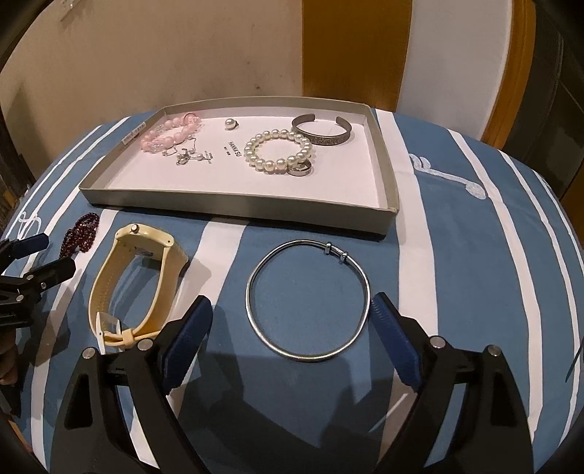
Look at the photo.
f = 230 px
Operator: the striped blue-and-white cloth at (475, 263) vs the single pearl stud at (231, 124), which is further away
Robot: The single pearl stud
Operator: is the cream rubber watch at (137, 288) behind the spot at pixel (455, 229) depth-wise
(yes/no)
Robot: No
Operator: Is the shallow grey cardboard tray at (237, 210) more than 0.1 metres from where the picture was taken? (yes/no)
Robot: Yes
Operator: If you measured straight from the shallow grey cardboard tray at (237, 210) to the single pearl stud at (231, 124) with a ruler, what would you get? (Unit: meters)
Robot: 0.156 metres
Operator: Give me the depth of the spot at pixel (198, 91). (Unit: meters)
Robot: 0.358 metres
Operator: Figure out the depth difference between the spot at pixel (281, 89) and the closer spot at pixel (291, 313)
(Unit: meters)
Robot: 0.225 metres
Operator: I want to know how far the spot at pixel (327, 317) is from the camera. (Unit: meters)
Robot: 0.115 metres
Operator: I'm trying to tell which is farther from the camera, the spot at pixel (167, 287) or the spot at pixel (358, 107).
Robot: The spot at pixel (358, 107)
